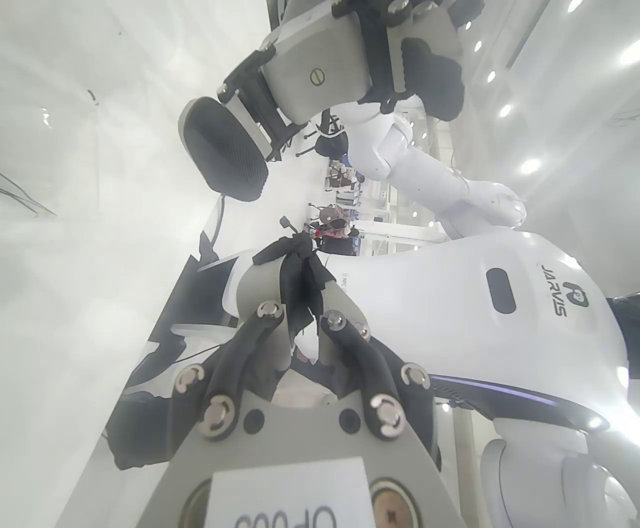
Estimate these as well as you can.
[request] Please tell me the depth of pixel (x=515, y=76) as seen from the camera.
[reply] I'd say 155.0 inches.
[request] What depth does the camera see pixel (x=457, y=268) at?
[reply] Pixel (x=457, y=268) sits about 14.3 inches away.
[request] the depth at pixel (x=205, y=391)?
[reply] Depth: 2.8 inches.
